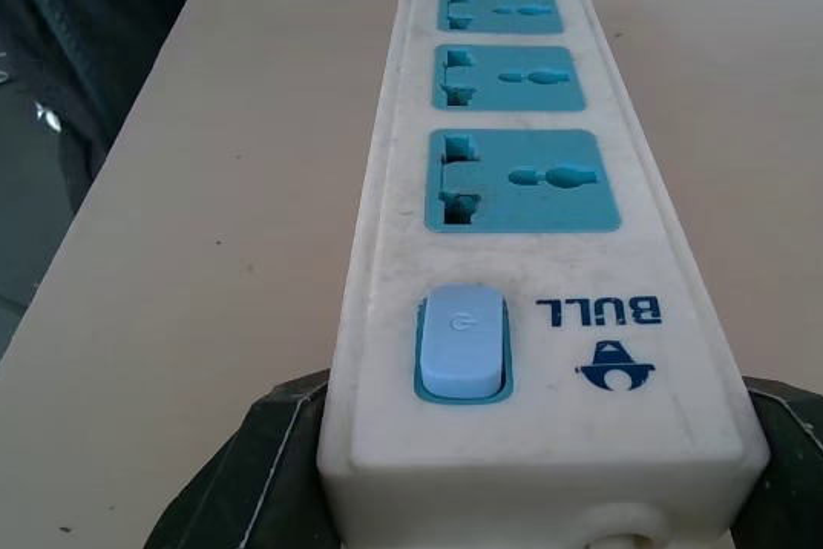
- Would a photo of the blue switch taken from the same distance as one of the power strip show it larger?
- No.
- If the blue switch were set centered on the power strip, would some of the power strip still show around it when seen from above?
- Yes.
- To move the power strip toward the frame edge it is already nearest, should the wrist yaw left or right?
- Left.
